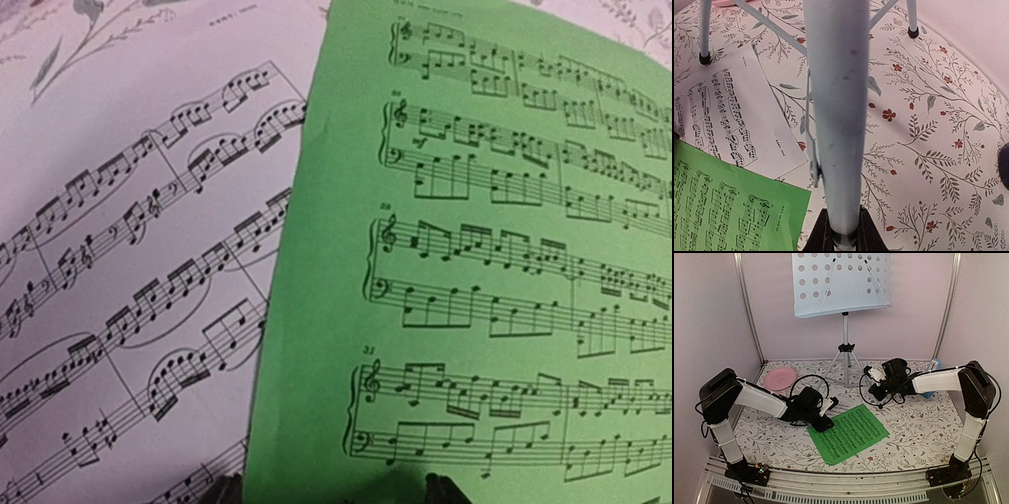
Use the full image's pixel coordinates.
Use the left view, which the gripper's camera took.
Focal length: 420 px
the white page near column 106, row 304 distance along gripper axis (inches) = 1
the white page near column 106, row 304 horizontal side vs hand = left
